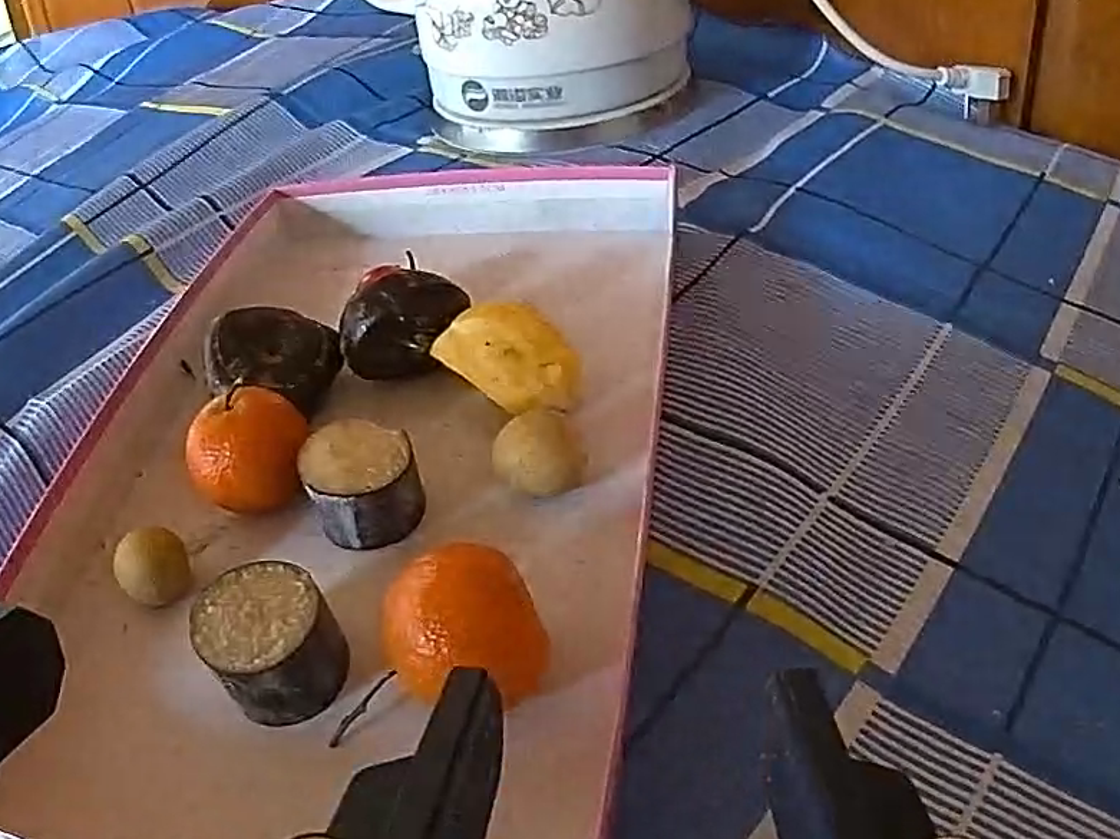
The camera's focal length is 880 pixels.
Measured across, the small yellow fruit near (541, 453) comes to 2.5 centimetres.
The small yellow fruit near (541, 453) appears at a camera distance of 24.4 centimetres.
